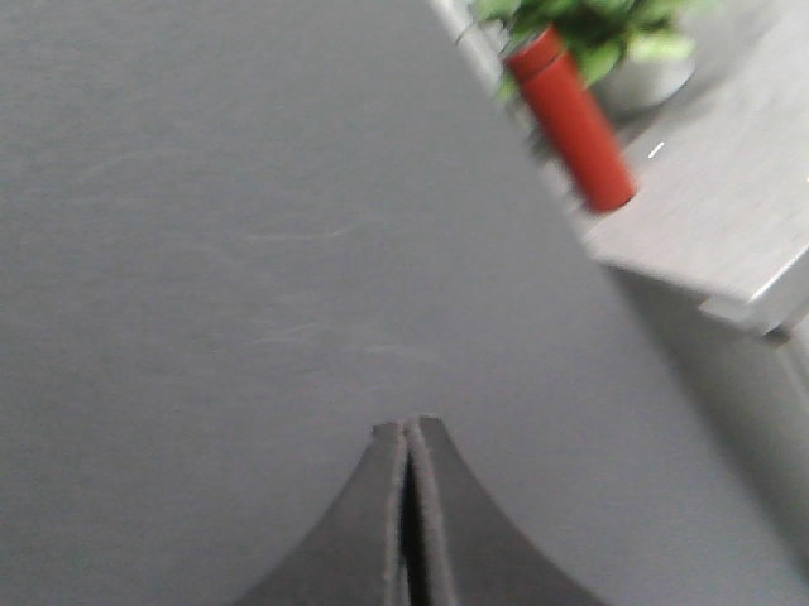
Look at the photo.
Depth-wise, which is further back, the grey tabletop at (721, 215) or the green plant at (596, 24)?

The green plant is deeper.

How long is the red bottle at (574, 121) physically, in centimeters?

Best guess, 21.4 cm.

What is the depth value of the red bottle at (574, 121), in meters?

It's roughly 0.677 m from the lens.

